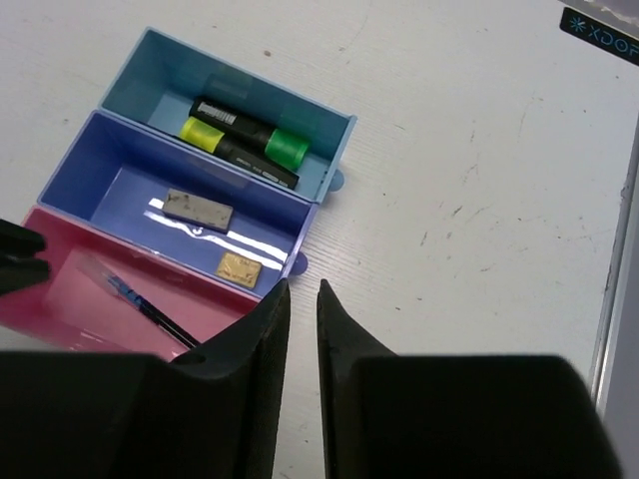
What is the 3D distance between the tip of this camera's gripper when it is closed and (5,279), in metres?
0.129

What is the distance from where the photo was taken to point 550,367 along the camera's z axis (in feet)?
0.110

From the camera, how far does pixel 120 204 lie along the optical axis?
0.319m

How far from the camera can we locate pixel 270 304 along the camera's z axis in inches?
4.60

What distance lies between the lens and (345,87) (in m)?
0.376

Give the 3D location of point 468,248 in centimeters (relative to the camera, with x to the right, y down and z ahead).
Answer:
(13.8, 0.3, 36.2)

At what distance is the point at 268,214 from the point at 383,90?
174 mm

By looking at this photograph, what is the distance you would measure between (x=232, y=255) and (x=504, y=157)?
282 mm

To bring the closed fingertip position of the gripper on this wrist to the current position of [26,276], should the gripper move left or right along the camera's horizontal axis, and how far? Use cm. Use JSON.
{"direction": "left", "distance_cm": 12.4}

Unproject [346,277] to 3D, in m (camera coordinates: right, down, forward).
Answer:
(0.023, 0.028, 0.339)

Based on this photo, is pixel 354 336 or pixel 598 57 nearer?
pixel 354 336

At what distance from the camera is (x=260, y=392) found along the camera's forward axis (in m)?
0.080

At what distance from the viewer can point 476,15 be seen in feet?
1.373

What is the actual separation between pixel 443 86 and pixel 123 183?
0.317m

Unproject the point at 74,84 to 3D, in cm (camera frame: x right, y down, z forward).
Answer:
(-21.4, -14.1, 33.7)

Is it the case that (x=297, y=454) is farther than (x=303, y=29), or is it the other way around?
(x=303, y=29)

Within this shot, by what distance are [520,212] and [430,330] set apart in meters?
0.150

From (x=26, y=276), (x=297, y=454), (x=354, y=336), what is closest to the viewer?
(x=354, y=336)

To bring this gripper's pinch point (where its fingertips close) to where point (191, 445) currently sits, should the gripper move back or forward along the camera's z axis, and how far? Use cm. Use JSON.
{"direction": "back", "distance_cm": 10.1}

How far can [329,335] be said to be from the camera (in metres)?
0.092

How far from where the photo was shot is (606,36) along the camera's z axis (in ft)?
1.447

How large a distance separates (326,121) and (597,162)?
30.2 cm

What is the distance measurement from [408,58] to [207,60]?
0.210m

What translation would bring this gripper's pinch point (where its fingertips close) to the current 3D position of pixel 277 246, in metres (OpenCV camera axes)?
(-0.030, -0.015, 0.183)

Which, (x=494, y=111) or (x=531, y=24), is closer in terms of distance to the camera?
(x=494, y=111)

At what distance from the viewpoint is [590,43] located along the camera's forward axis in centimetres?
43.6

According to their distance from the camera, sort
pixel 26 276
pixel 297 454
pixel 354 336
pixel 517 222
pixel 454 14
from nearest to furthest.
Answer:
pixel 354 336 → pixel 26 276 → pixel 297 454 → pixel 517 222 → pixel 454 14
